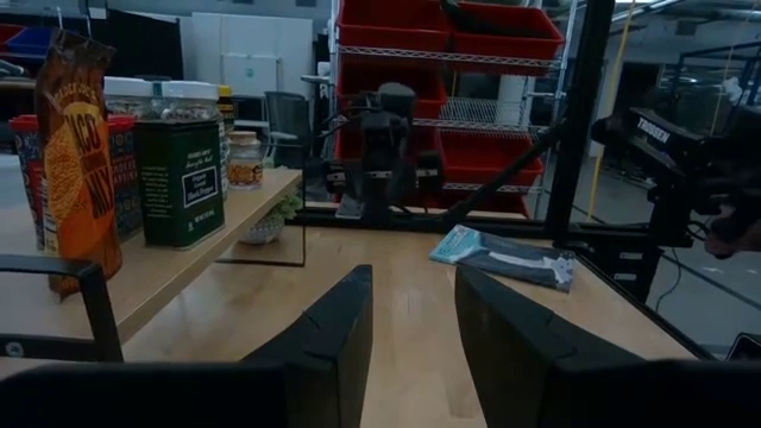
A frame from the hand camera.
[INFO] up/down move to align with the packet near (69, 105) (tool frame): 4.4cm up.
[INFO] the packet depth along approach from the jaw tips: 8.9cm.
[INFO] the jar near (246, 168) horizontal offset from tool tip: 15.6cm to the left.
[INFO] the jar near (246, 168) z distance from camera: 40.5cm.
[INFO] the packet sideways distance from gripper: 15.8cm to the left.
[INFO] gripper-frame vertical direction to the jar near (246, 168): Down.
